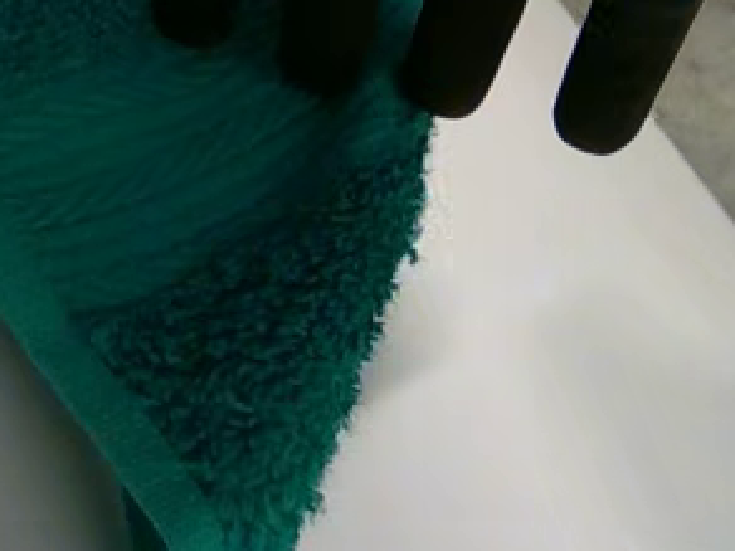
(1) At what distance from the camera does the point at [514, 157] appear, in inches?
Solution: 14.5 in
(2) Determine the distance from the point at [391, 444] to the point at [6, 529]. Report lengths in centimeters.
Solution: 9.9 cm
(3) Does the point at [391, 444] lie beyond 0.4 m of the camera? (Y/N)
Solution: N
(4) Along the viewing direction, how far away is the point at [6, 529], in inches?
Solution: 5.0 in
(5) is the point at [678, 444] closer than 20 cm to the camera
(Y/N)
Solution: N
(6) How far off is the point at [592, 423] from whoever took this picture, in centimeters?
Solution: 28.2 cm
